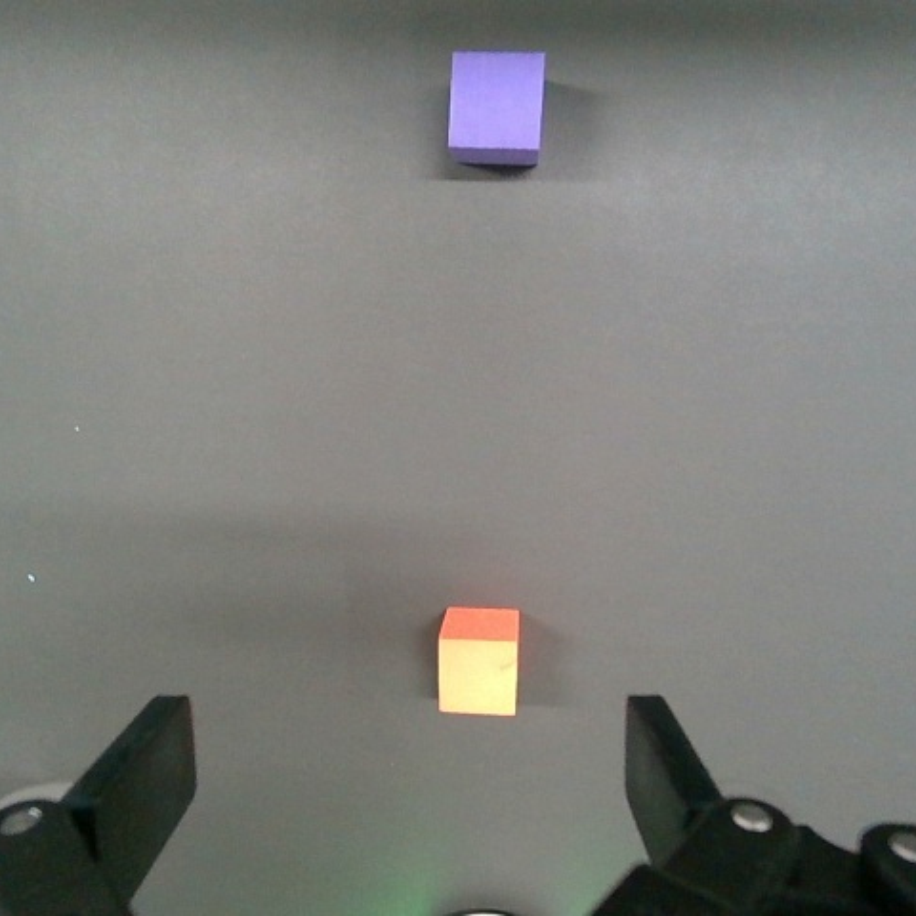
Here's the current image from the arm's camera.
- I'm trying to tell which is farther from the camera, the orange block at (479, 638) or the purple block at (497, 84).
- Of the orange block at (479, 638) and the purple block at (497, 84), the more remote from the camera is the orange block.
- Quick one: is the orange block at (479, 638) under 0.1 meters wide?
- yes
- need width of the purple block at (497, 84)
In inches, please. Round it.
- The true width of the purple block at (497, 84) is 2 inches.
